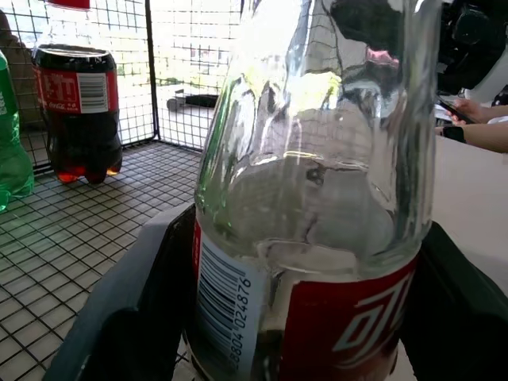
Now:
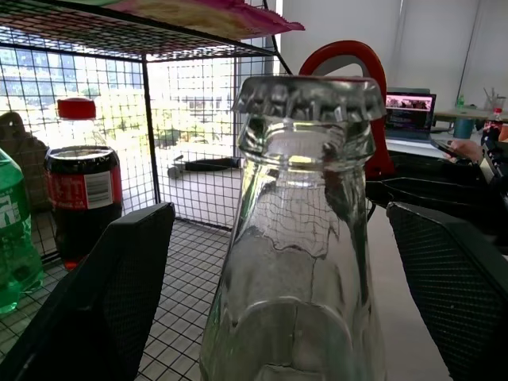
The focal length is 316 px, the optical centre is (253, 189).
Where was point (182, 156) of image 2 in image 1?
[183, 90]
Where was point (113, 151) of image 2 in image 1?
[109, 54]
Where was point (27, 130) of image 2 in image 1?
[14, 34]
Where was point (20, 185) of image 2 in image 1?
[5, 74]
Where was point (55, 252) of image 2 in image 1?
[47, 164]
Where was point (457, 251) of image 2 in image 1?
on the gripper
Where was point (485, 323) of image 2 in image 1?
on the gripper
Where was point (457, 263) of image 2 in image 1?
on the gripper
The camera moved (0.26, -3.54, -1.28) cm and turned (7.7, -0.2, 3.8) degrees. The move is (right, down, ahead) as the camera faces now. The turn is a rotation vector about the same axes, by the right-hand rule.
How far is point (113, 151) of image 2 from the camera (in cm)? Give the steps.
In image 1: (109, 54)
Lens distortion: small
With the camera's turn undone = (109, 54) rotated by (-7.7, 0.2, -3.8) degrees = (110, 111)
Parallax in y = 111 − 151 = -40 px
Pixels from centre = 111 − 189 = -78 px
Depth = (focal length × move down − pixels from centre × move ahead) ÷ parallax = (316 × (-3.54) − (-78) × (-1.28)) ÷ (-40) = (-1118.64 − 99.84) ÷ (-40) = -1218.48 ÷ (-40) = 30.5 cm
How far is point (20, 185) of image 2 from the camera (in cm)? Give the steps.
In image 1: (5, 74)
Lens distortion: small
With the camera's turn undone = (5, 74) rotated by (-7.7, 0.2, -3.8) degrees = (10, 136)
Parallax in y = 136 − 185 = -49 px
Pixels from centre = 136 − 189 = -53 px
Depth = (focal length × move down − pixels from centre × move ahead) ÷ parallax = (316 × (-3.54) − (-53) × (-1.28)) ÷ (-49) = (-1118.64 − 67.84) ÷ (-49) = -1186.48 ÷ (-49) = 24.2 cm
